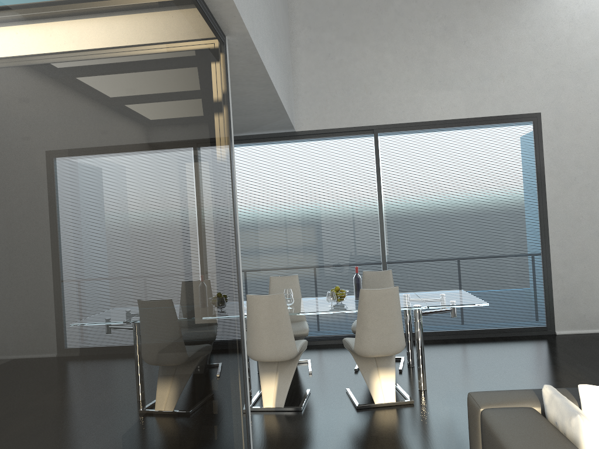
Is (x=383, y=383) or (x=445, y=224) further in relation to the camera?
(x=445, y=224)

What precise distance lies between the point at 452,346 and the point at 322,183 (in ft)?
8.16

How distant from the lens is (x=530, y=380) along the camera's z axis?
4583 mm

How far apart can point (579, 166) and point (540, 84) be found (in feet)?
3.60

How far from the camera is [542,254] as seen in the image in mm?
6302

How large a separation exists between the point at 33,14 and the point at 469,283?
598 cm

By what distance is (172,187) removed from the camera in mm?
2037

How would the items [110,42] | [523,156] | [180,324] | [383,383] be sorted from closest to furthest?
[110,42]
[180,324]
[383,383]
[523,156]

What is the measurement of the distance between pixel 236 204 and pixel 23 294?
7.24 feet

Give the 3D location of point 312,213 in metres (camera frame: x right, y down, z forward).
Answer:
(0.16, -0.14, 6.54)

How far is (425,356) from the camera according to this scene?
18.4 feet

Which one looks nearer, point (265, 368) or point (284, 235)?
point (265, 368)

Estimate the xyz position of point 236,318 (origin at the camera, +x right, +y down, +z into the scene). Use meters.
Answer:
(-0.37, 0.55, 3.04)

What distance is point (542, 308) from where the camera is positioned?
20.6 ft

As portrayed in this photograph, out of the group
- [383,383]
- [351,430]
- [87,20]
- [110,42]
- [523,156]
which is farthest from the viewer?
[523,156]

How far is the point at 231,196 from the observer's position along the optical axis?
315cm

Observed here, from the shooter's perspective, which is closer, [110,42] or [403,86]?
[110,42]

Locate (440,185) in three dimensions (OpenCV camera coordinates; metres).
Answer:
(1.74, -0.48, 6.41)

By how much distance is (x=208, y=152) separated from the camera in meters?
2.64

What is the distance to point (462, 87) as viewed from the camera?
20.9 ft

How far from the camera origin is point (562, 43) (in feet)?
20.6

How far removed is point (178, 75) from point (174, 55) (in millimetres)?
81

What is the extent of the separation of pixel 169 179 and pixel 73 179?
2.41ft
